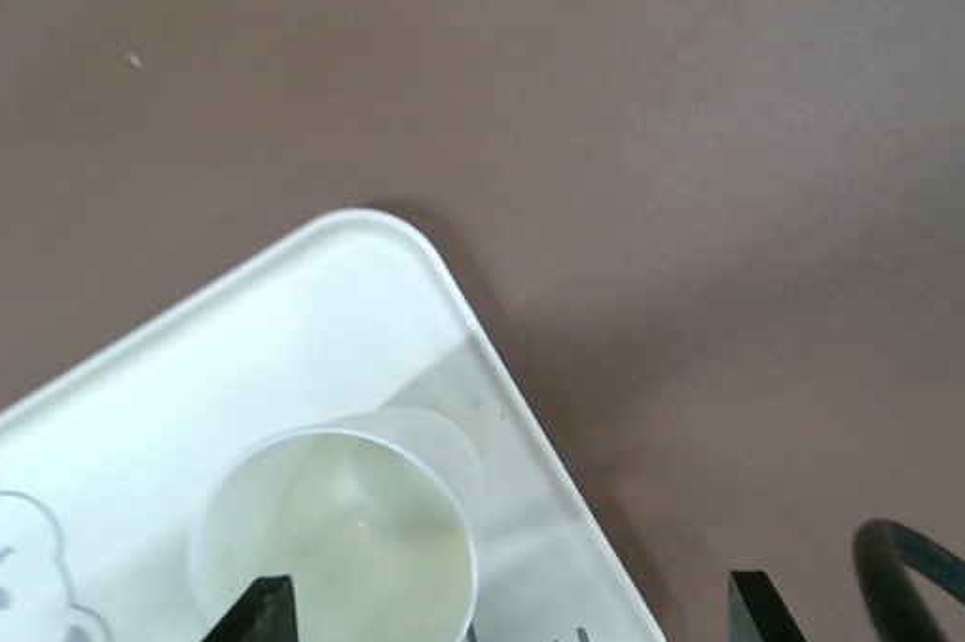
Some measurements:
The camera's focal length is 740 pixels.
Which side edge, left or right, could the tray at x=76, y=485 reach with the shorter sideways trip?
Answer: left
Which side, left or right, should the arm veer to avoid clipping the tray at x=76, y=485?
Answer: right
